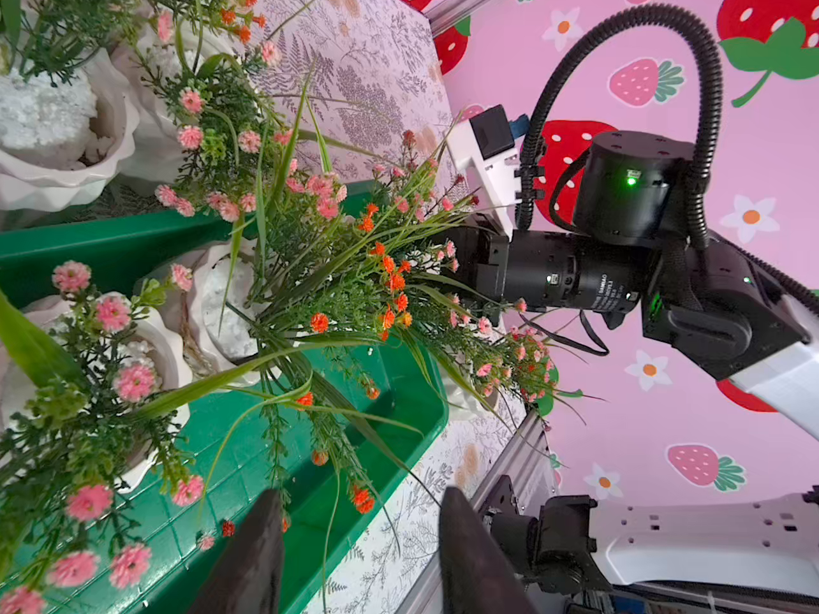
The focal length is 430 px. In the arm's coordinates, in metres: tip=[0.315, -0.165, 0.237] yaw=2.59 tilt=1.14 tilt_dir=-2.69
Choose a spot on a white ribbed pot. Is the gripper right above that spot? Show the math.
White ribbed pot: at (154, 132)
Going straight down, the gripper lands at: (196, 485)
Gap right in the image ≈ -0.010 m
Gap up in the image ≈ 0.170 m
Image right, in the arm's axes = (cos(yaw), sin(yaw)) = (cos(2.59), sin(2.59)) = (-0.852, 0.524)
Image up, in the arm's axes = (-sin(yaw), cos(yaw)) = (-0.524, -0.852)
Move = gap right × image right + gap up × image up = -0.010 × (-0.852, 0.524) + 0.170 × (-0.524, -0.852) = (-0.081, -0.150) m
Target = tip + move = (0.315, -0.165) + (-0.081, -0.150) = (0.234, -0.315) m
Length of the move = √((-0.081)² + (-0.150)²) = 0.170 m
Lined up (within 0.02 m)? 0.170 ≥ 0.02, so no
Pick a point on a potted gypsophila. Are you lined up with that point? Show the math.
Potted gypsophila: at (13, 113)
Going straight down, the gripper lands at: (196, 485)
Gap right in the image ≈ -0.069 m
Gap up in the image ≈ 0.148 m
Image right, in the arm's axes = (cos(yaw), sin(yaw)) = (cos(2.59), sin(2.59)) = (-0.852, 0.524)
Image up, in the arm's axes = (-sin(yaw), cos(yaw)) = (-0.524, -0.852)
Move = gap right × image right + gap up × image up = -0.069 × (-0.852, 0.524) + 0.148 × (-0.524, -0.852) = (-0.019, -0.162) m
Target = tip + move = (0.315, -0.165) + (-0.019, -0.162) = (0.296, -0.327) m
Length of the move = √((-0.019)² + (-0.162)²) = 0.163 m
Lined up (within 0.02 m)? 0.163 ≥ 0.02, so no
